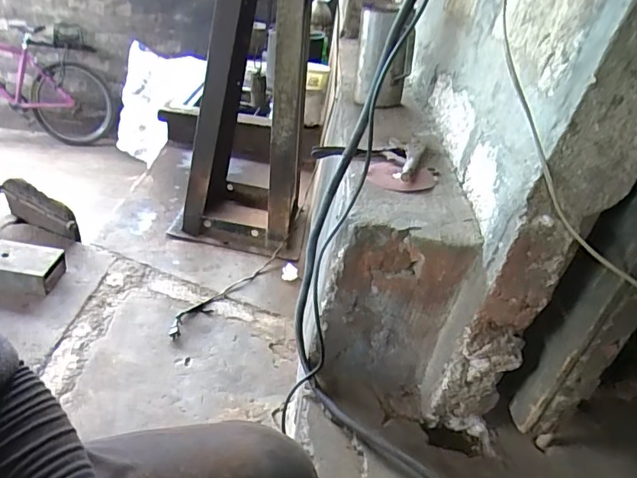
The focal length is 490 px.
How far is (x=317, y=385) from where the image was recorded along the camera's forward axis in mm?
776

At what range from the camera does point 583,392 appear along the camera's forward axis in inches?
27.45

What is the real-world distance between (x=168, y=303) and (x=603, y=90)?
3.360ft

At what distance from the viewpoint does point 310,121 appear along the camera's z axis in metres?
2.355

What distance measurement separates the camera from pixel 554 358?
67.6cm

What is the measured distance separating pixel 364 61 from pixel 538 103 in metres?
0.582

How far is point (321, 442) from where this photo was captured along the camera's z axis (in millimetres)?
706

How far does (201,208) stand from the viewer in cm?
148.3

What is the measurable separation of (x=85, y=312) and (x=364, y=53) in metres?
0.900

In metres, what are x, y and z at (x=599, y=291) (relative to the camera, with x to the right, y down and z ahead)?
(0.326, 0.065, 0.616)

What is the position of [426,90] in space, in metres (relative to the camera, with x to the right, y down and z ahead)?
(0.238, -0.332, 1.172)

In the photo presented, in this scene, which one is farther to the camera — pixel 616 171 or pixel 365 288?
pixel 365 288

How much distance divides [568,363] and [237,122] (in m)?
1.818

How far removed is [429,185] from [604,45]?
320 mm

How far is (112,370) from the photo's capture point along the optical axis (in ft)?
3.274

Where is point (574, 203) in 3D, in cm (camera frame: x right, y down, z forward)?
(28.4, -3.7, 59.6)

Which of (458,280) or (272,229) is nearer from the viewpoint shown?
(458,280)

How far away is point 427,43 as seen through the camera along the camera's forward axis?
1256mm

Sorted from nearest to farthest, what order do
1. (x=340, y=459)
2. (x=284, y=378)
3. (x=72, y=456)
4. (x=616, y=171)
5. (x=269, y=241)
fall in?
1. (x=72, y=456)
2. (x=616, y=171)
3. (x=340, y=459)
4. (x=284, y=378)
5. (x=269, y=241)

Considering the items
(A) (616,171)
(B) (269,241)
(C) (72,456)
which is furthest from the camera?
(B) (269,241)

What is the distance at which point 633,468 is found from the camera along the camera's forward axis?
77.2 cm

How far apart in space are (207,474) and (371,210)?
0.443 metres
